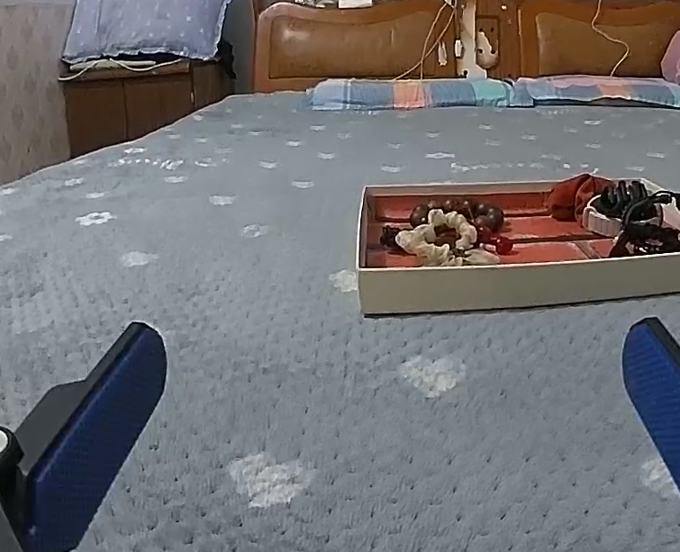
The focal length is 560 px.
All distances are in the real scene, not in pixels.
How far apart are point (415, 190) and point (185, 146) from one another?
0.63 meters

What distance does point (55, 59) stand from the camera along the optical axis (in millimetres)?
1851

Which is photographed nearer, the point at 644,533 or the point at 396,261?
the point at 644,533

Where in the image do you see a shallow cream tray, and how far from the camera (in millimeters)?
[558,287], 381 millimeters

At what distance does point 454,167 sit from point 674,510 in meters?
0.70

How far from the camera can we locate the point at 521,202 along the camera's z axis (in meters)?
0.59

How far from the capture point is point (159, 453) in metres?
0.26

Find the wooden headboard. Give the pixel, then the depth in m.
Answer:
(468,31), 1.876 m

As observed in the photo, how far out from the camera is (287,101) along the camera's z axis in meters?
1.74

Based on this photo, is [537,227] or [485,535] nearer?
[485,535]

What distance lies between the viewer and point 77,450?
3.18 inches

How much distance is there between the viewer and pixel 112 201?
27.04 inches

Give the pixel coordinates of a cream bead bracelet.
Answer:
(441, 235)

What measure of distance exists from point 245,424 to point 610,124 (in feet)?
3.97

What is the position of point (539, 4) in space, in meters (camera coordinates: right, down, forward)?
(0.756, -1.011, 1.833)

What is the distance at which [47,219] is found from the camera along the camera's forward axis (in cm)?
61.1

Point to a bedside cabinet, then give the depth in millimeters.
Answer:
[140, 98], 1888 millimeters

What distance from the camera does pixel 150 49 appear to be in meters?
1.83

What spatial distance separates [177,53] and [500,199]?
5.309 feet

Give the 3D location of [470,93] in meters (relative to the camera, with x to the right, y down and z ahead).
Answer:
(0.391, -0.544, 1.576)

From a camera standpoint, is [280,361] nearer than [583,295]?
Yes
